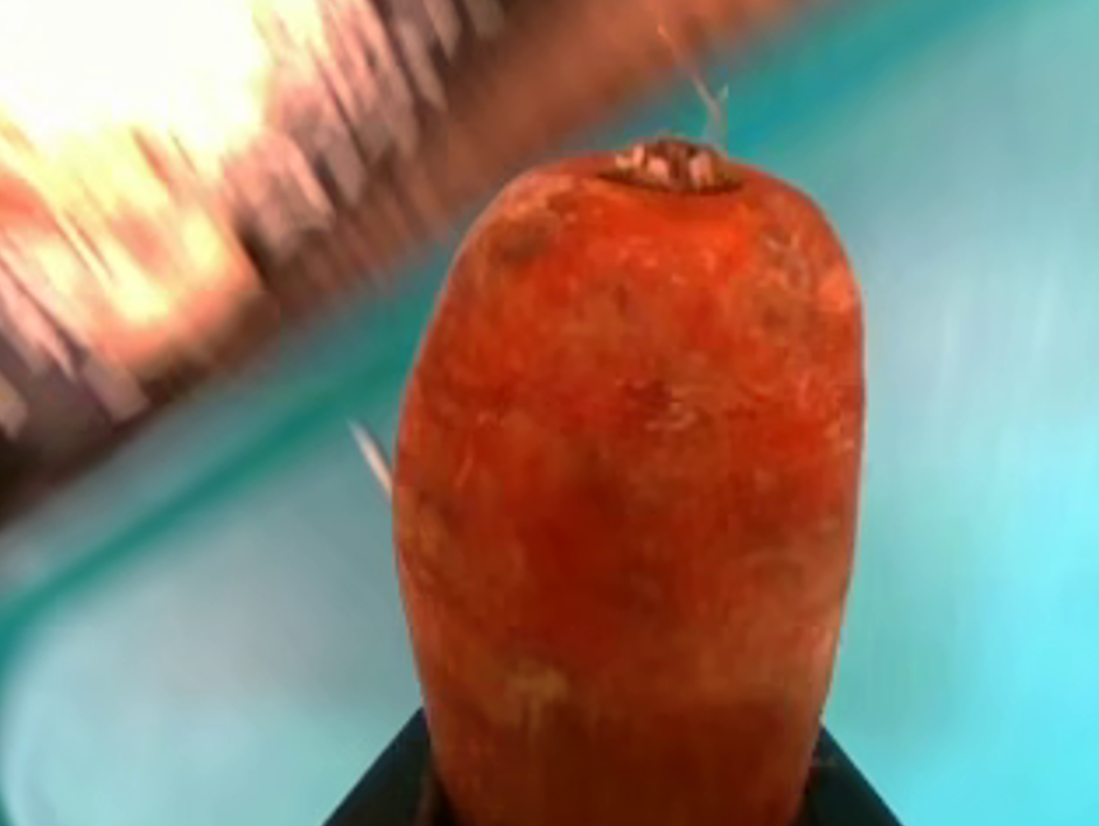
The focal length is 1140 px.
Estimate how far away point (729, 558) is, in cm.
6.7
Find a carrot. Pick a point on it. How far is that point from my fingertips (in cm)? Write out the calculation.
Where the fingertips would meet: at (607, 767), depth ≈ 9.5 cm
Carrot: at (624, 502), depth ≈ 6.5 cm
Forward = object depth − fingertip depth = 6.5 − 9.5 = -3.0 cm
Right of the fingertips ≈ 0.1 cm
Down from the fingertips ≈ -2.6 cm
Total distance = √(forward² + right² + down²) = √((-3.0)² + 0.1² + (-2.6)²) = 4.0 cm
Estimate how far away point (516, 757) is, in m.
0.071
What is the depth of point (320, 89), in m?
0.164
